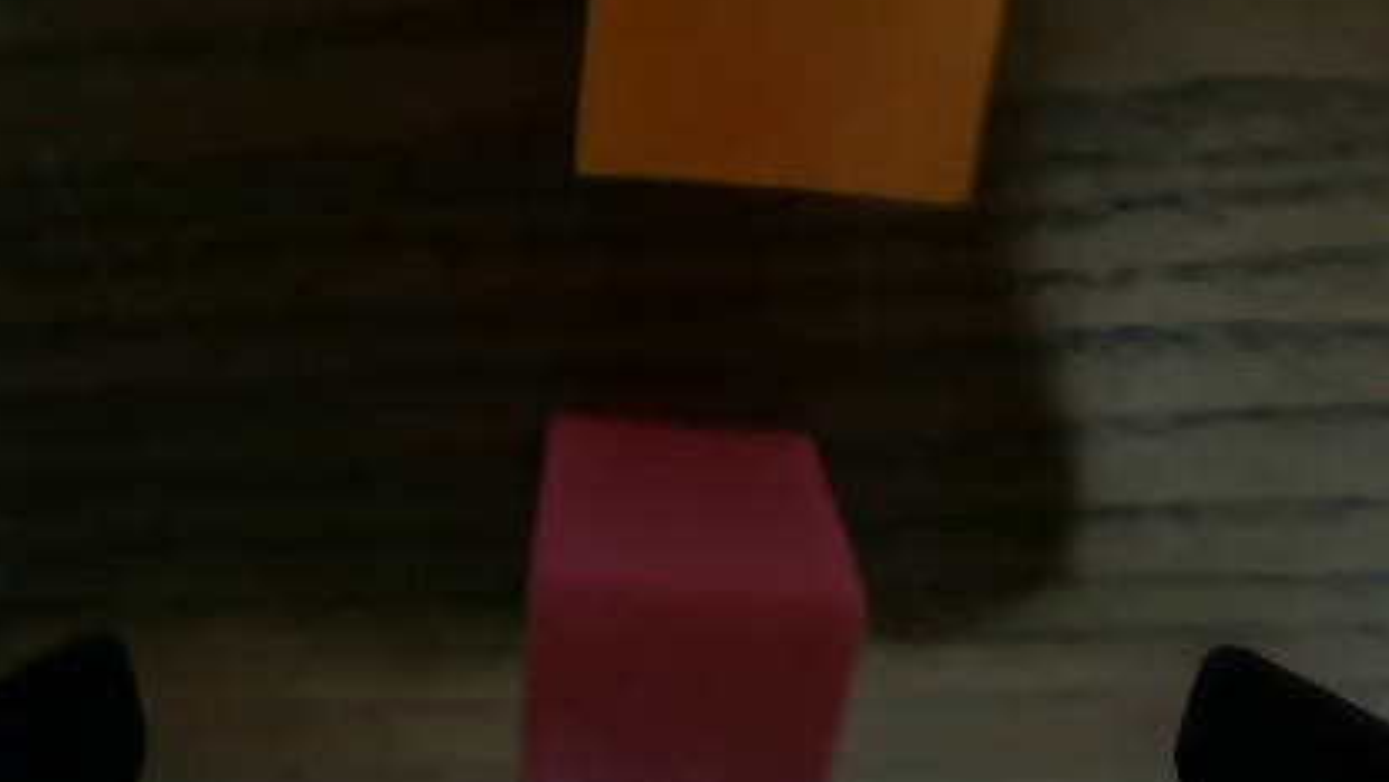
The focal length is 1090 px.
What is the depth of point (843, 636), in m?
0.080
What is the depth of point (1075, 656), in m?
0.116
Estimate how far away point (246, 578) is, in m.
0.109
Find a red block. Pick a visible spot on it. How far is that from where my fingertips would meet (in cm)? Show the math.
Where the fingertips would meet: at (649, 714), depth ≈ 9.6 cm
Red block: at (696, 592), depth ≈ 8.0 cm
Ahead = object depth - fingertip depth = 8.0 - 9.6 = -1.6 cm
Right of the fingertips ≈ 0.3 cm
Down from the fingertips ≈ -1.5 cm
Total distance = sqrt(ahead^2 + right^2 + down^2) = sqrt((-1.6)^2 + 0.3^2 + (-1.5)^2) = 2.2 cm
